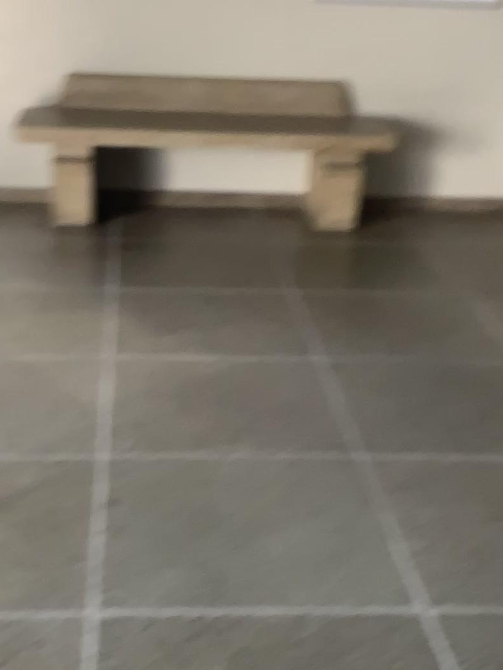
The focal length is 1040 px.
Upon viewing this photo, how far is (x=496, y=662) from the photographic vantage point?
6.67 feet

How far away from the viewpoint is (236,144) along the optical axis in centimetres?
462

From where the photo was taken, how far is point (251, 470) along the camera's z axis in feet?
8.82

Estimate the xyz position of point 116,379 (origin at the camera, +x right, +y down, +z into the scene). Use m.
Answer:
(-0.41, 0.14, 3.17)

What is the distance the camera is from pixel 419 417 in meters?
3.06

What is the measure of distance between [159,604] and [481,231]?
3370mm

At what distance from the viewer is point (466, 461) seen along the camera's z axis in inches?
111

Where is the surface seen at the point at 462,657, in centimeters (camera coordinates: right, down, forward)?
(42, 64, 204)

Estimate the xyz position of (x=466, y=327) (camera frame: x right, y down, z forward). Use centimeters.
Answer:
(78, -3, 382)

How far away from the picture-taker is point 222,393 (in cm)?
312

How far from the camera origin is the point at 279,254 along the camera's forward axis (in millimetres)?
4521

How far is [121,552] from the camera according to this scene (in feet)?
7.55

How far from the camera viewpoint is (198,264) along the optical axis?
14.2ft
